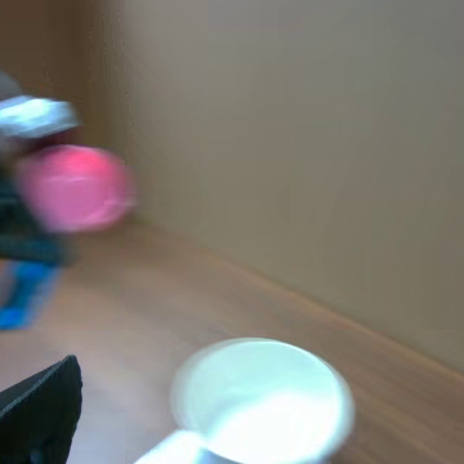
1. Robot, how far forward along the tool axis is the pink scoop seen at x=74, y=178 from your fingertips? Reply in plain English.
The forward distance from the fingertips along the gripper's axis to the pink scoop seen at x=74, y=178 is 257 mm.
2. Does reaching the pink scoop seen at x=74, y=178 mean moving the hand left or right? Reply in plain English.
To center on the pink scoop seen at x=74, y=178, the arm must translate left.
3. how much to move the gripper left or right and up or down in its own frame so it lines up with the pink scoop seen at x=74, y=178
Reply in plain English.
In the gripper's own frame, pointing the fingers straight at the pink scoop seen at x=74, y=178 calls for a shift of 176 mm to the left and 32 mm down.
